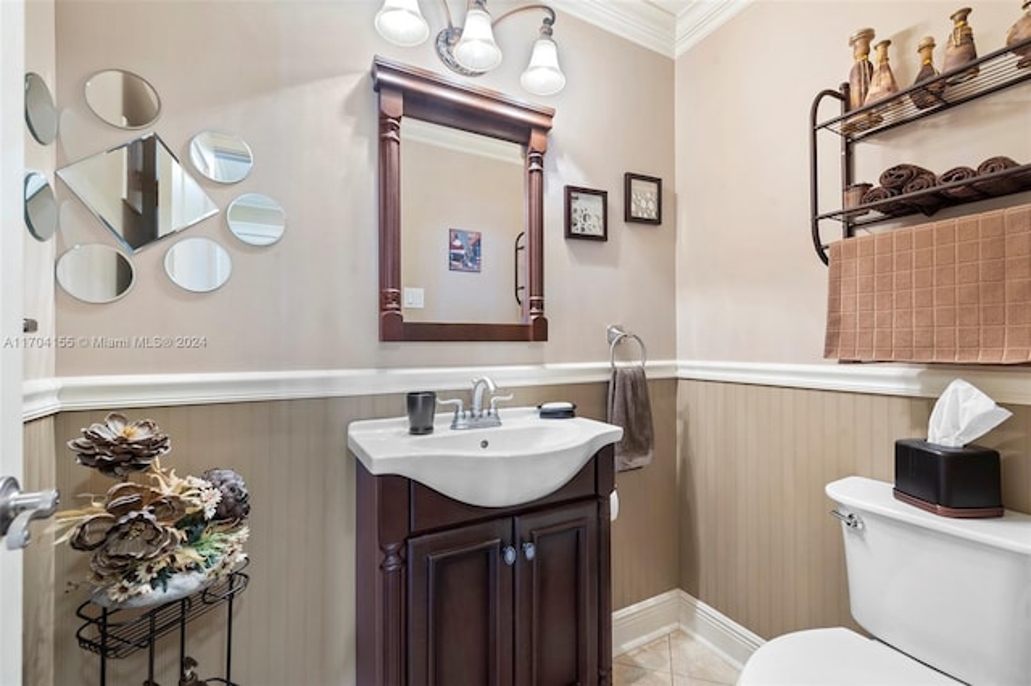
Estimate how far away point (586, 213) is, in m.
1.85
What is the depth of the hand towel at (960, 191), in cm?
115.4
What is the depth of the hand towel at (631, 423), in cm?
181.2
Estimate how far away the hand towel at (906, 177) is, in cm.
123.9
